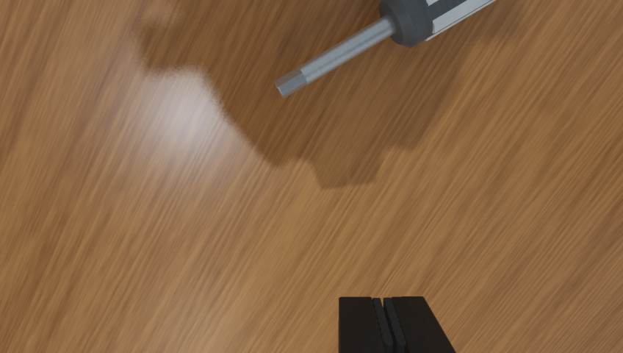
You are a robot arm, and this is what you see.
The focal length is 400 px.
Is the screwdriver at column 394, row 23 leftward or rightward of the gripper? right
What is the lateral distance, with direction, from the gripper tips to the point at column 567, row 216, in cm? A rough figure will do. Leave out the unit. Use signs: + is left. -12
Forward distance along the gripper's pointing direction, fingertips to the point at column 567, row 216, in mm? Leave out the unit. 110
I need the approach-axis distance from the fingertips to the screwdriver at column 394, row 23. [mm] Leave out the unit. 58
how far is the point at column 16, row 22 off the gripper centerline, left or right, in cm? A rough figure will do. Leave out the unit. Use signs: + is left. 11
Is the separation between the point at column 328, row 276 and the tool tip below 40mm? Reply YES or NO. NO.
